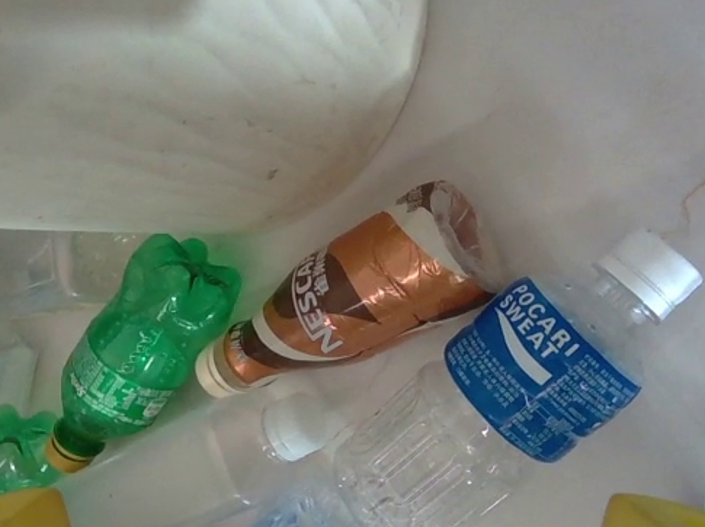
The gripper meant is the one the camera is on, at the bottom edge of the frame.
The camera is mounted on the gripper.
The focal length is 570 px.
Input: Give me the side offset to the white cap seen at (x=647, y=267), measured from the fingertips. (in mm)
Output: right: 111mm
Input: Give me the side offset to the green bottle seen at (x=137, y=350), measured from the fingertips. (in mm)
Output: left: 102mm
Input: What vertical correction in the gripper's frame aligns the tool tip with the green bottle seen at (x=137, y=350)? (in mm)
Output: down: 77mm
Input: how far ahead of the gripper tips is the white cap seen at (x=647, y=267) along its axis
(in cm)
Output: about 11.9cm
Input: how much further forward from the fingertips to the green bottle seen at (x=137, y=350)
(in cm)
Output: about 18.6cm
